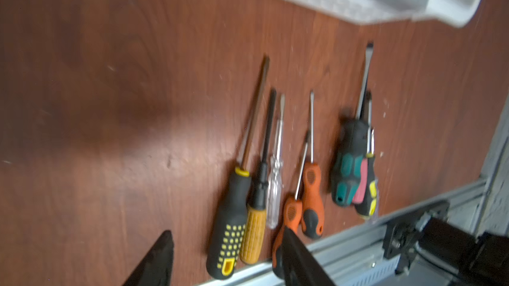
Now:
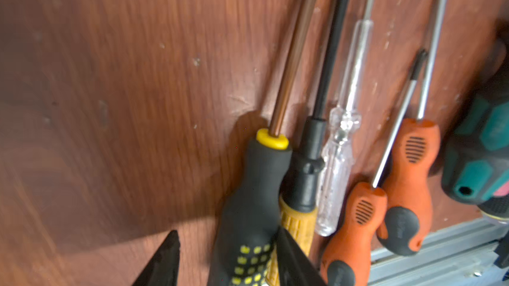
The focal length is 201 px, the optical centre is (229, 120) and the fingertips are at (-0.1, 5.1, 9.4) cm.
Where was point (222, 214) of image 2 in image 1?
[217, 213]
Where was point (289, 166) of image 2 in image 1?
[250, 185]
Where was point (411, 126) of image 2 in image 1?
[308, 165]
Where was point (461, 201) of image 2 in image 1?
[339, 205]
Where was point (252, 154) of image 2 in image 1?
[232, 178]
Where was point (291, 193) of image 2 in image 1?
[253, 200]
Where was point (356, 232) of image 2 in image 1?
[288, 224]
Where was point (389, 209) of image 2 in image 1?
[304, 210]
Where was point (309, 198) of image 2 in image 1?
[262, 202]
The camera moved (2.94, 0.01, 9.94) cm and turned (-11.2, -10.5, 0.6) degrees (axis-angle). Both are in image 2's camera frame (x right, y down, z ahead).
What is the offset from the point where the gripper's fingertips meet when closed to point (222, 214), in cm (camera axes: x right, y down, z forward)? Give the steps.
In image 1: (217, 213)
Lens distortion: small, but non-square pixels can throw off triangulation
Estimated depth ≈ 9.8 cm
Right of the camera ≈ -0.3 cm
Down from the camera ≈ 4.3 cm
From the fingertips = (right, down, depth) - fingertips = (-0.3, 4.3, 9.8) - (-0.1, 5.1, 9.4) = (-0.2, -0.8, 0.4) cm
Between the fingers? maybe
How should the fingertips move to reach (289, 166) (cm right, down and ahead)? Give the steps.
In image 1: (250, 185)
Lens distortion: small, but non-square pixels can throw off triangulation
Estimated depth ≈ 9.9 cm
Right of the camera ≈ 2.9 cm
Down from the camera ≈ 2.1 cm
From the fingertips = (right, down, depth) - fingertips = (2.9, 2.1, 9.9) - (-0.1, 5.1, 9.4) = (3.0, -3.0, 0.5) cm
Between the fingers? no
